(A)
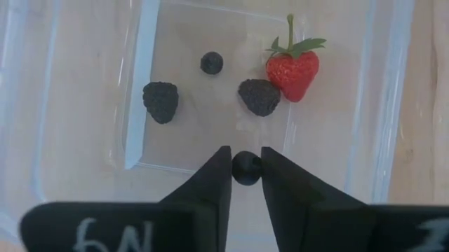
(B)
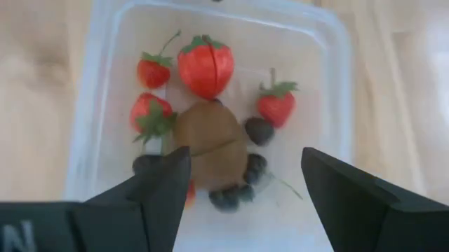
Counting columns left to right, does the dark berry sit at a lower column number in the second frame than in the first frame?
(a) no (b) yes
a
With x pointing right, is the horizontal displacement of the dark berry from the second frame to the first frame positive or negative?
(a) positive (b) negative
b
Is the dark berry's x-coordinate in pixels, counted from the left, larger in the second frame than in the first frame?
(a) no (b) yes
b
